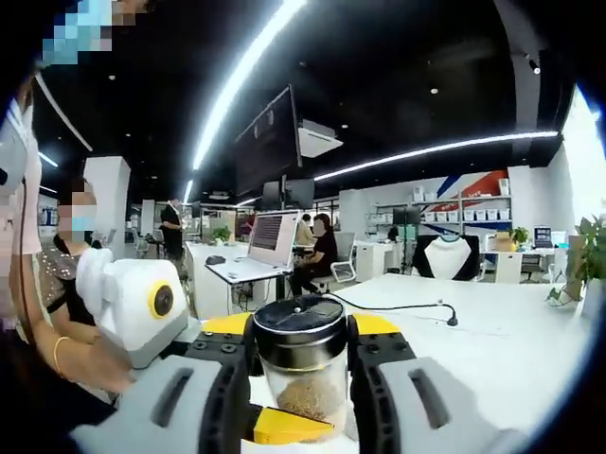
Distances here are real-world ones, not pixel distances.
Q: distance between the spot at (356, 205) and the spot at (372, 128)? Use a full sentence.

A string stretched from the spot at (356, 205) to the spot at (372, 128) would measure 301.9 cm.

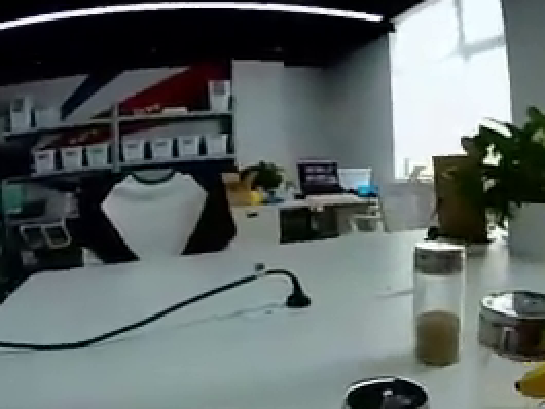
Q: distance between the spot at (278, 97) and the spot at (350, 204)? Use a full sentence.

A string stretched from the spot at (278, 97) to the spot at (350, 204) would measure 249.5 cm.

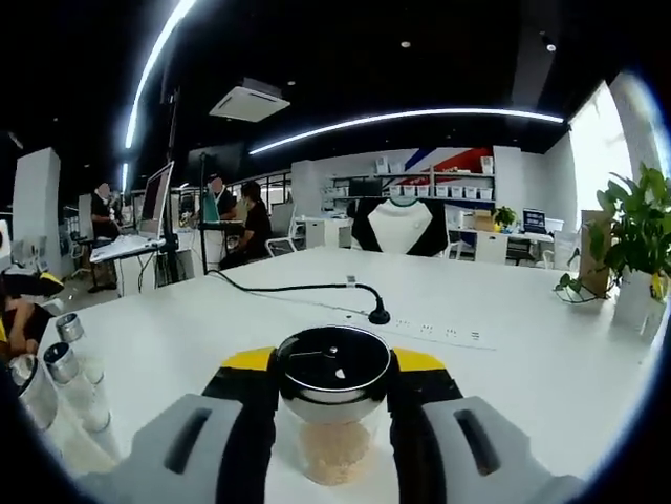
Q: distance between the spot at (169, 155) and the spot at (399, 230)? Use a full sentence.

A string stretched from the spot at (169, 155) to the spot at (399, 230) would measure 104.0 cm.

